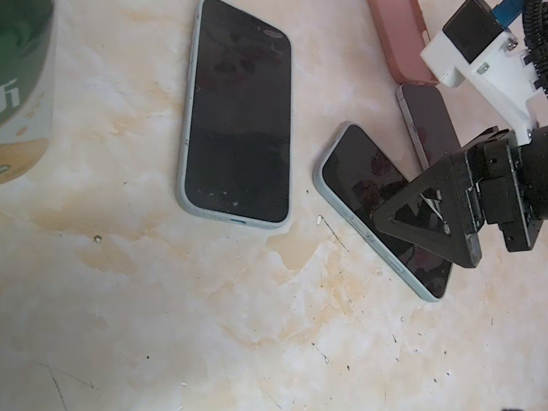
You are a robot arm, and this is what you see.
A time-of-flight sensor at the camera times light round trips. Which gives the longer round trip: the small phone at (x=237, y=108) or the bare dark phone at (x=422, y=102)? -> the bare dark phone
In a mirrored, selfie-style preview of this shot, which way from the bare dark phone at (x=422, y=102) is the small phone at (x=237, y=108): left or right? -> right
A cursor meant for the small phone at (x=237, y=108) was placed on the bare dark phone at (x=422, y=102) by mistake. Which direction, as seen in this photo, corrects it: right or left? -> left
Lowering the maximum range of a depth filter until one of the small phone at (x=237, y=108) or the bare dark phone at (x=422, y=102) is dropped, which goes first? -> the bare dark phone
